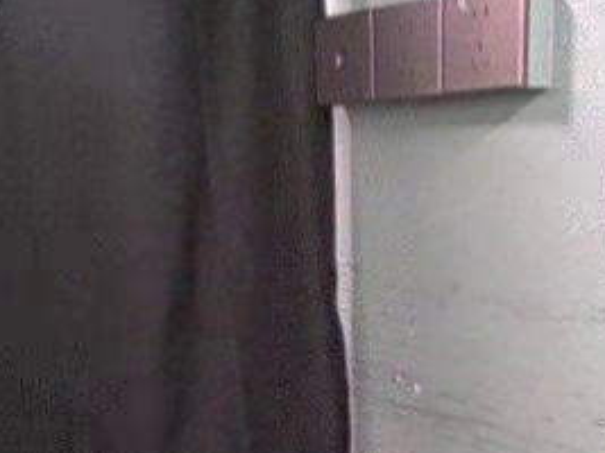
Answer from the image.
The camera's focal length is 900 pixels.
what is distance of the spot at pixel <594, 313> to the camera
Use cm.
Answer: 76.4
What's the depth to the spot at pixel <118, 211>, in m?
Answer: 0.926
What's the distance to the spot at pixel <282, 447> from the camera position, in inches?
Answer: 38.7
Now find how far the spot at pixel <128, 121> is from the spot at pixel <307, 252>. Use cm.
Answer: 23.0
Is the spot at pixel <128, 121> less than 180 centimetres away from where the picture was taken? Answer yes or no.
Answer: Yes
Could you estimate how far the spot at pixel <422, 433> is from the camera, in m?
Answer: 0.929
